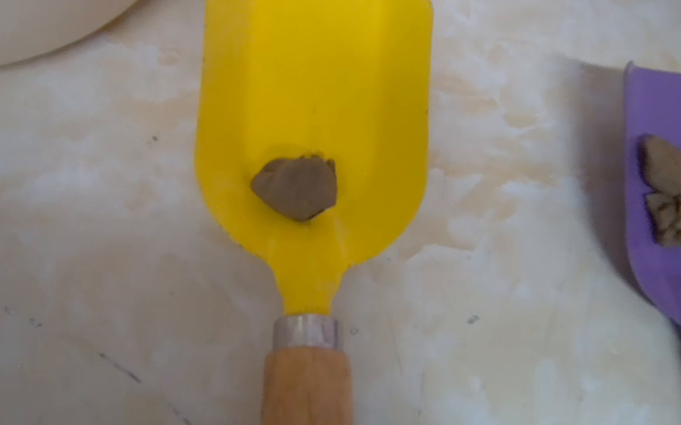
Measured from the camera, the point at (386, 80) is 132 mm away.
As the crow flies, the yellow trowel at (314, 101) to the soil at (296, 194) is 31 mm.
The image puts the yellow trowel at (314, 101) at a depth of 129 mm.
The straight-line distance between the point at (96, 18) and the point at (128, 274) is 82 mm.
